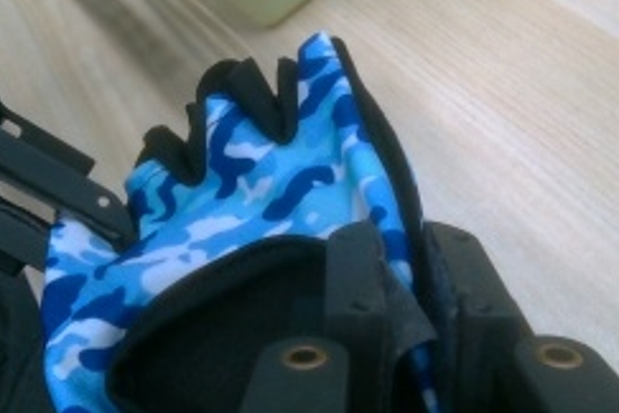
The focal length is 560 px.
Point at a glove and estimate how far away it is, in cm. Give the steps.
Pixel: (289, 166)
Edges: (44, 313), (394, 135)
Size in the image = √((394 − 44)² + (313 − 135)²) = 393 px
True size ≈ 7.0 cm
Distance = focal length × true size / size in the image = 560 × 7.0 / 393 = 10.0 cm
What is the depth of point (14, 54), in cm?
24.2
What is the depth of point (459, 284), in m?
0.08
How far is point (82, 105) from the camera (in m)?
0.22
